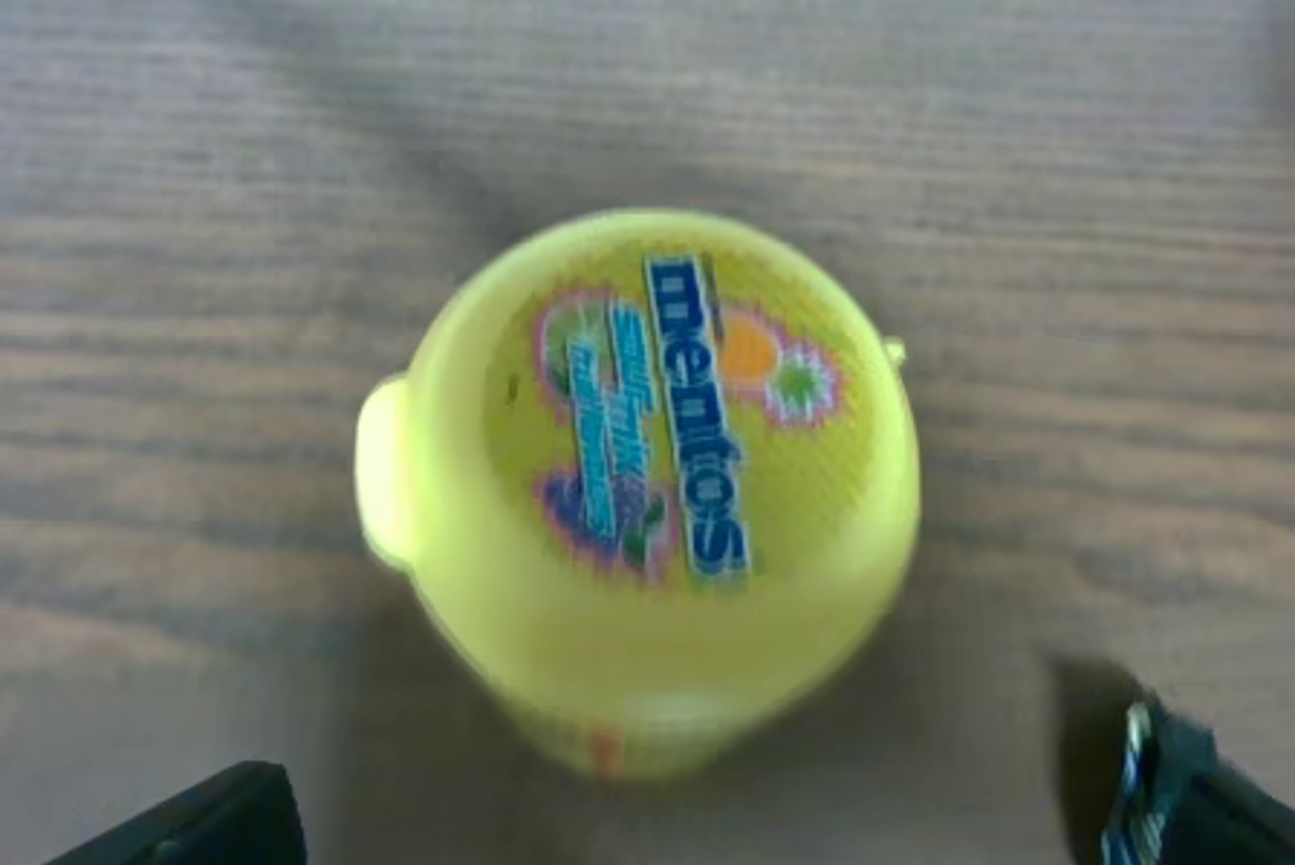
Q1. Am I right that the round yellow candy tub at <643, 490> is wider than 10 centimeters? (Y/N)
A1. N

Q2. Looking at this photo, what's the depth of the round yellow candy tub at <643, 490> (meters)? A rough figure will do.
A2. Depth: 0.09 meters.

